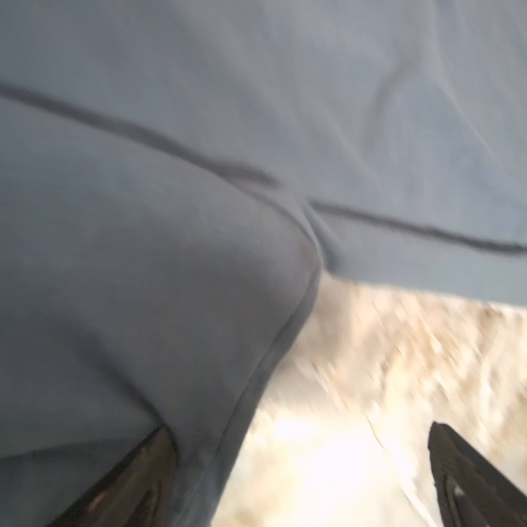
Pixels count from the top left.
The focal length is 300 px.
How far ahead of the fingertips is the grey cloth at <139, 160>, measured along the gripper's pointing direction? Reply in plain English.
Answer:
Along the tool axis, the grey cloth at <139, 160> sits beyond the tool tip by 3.1 centimetres.
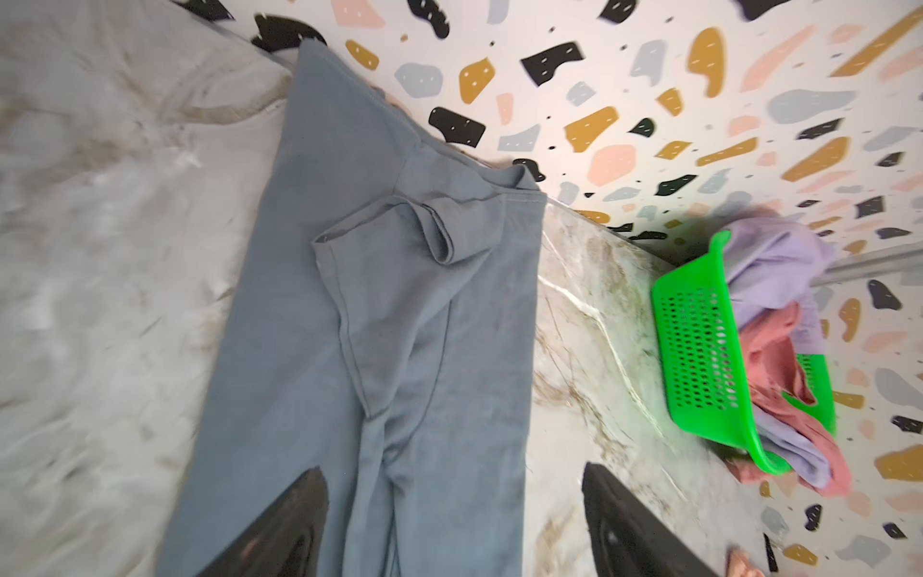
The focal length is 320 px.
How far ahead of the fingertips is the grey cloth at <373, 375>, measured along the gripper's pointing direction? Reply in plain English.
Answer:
Along the tool axis, the grey cloth at <373, 375> sits beyond the tool tip by 12.1 centimetres.
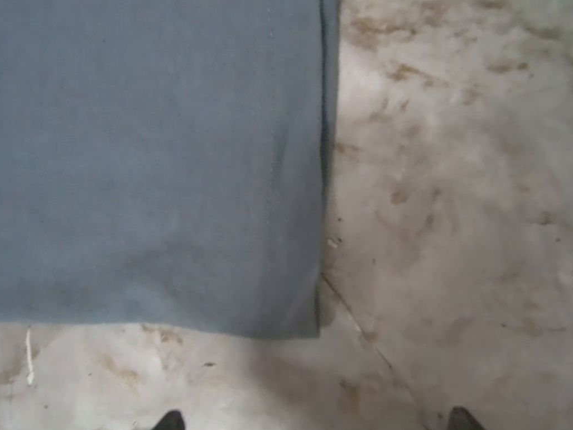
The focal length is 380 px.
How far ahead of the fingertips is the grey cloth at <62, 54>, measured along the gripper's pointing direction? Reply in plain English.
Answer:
Along the tool axis, the grey cloth at <62, 54> sits beyond the tool tip by 8.1 centimetres.
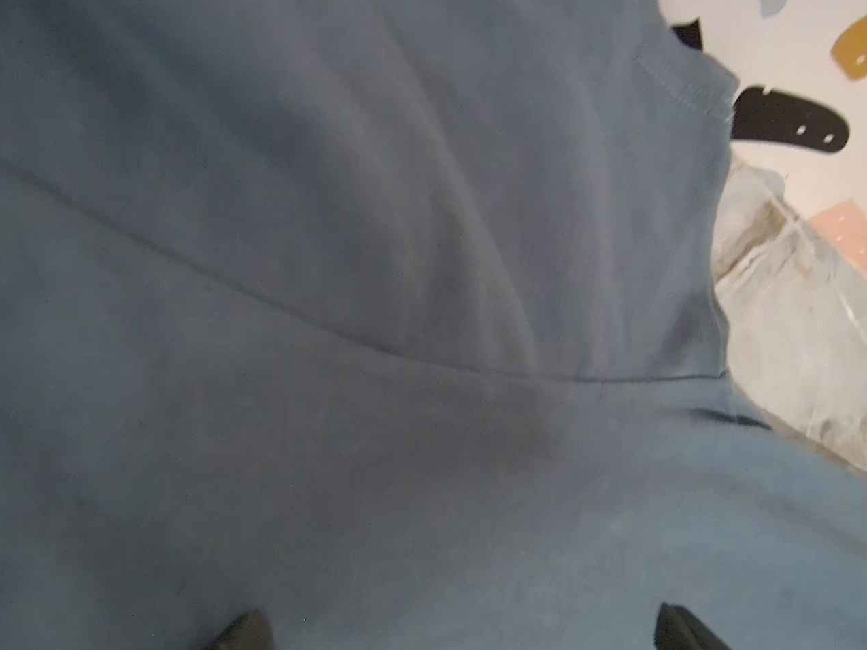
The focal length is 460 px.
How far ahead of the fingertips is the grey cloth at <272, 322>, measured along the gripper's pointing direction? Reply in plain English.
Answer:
Along the tool axis, the grey cloth at <272, 322> sits beyond the tool tip by 3.3 centimetres.
